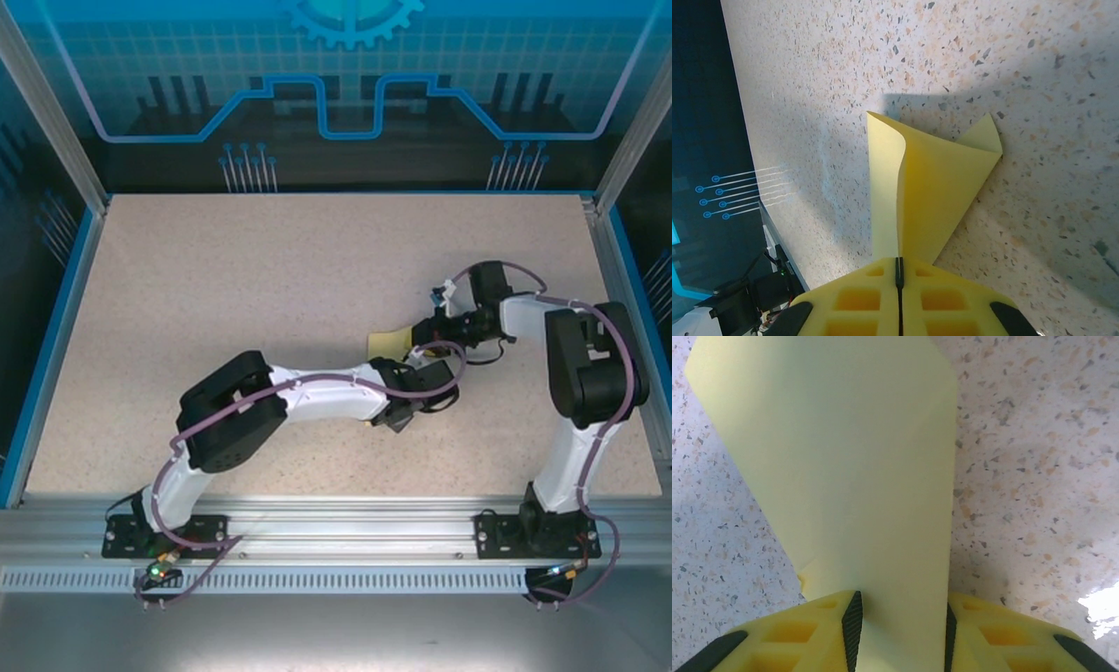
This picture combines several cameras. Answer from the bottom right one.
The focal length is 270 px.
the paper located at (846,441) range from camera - 102 mm
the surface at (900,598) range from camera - 98 mm
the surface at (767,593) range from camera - 124 mm
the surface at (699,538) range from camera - 138 mm
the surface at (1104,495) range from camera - 76 mm
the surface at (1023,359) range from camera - 80 mm
